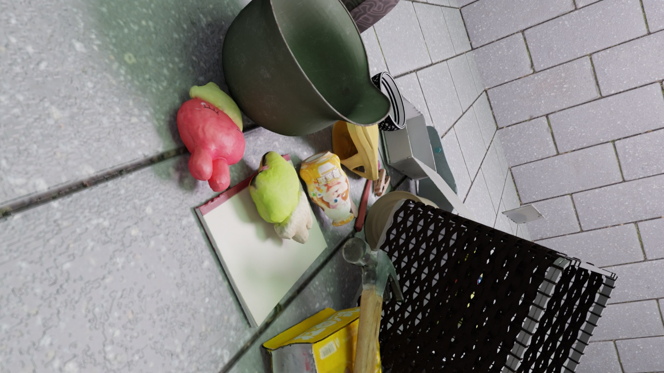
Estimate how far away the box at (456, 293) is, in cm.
96.8
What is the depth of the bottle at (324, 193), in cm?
70.2
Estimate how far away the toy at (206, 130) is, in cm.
52.1
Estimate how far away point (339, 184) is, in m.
0.782
